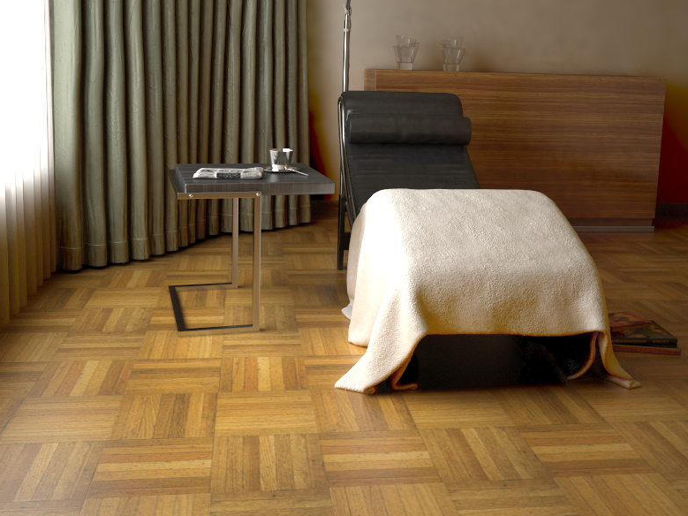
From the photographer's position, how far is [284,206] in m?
4.29

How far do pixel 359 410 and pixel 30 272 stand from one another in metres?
1.47

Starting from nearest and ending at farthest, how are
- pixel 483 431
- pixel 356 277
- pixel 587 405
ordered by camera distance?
pixel 483 431 → pixel 587 405 → pixel 356 277

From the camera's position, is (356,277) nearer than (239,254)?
Yes

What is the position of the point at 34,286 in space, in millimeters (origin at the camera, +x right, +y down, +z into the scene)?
(-1156, 104, 2961)

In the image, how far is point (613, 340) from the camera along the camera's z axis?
8.75 feet

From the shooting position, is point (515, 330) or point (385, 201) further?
point (385, 201)

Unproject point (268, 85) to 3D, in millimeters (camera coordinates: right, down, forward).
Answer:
(-399, -914, 4068)

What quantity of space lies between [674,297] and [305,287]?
1545 mm

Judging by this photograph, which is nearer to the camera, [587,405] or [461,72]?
[587,405]

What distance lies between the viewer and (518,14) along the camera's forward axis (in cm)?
457

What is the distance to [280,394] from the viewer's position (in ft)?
7.43

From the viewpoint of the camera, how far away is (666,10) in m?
4.67

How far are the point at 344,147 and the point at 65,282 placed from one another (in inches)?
52.4

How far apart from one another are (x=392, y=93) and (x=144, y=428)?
2.15m

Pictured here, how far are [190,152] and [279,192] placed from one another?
1.26 m

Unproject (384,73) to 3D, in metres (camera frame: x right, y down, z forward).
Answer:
(0.22, -0.99, 4.12)

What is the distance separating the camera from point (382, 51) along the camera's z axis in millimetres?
4524

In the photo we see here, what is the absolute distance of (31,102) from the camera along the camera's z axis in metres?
2.79

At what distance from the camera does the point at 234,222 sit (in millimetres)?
3171

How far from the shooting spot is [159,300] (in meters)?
3.06

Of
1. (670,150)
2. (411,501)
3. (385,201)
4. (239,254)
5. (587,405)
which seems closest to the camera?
(411,501)

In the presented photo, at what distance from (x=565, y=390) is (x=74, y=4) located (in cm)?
237
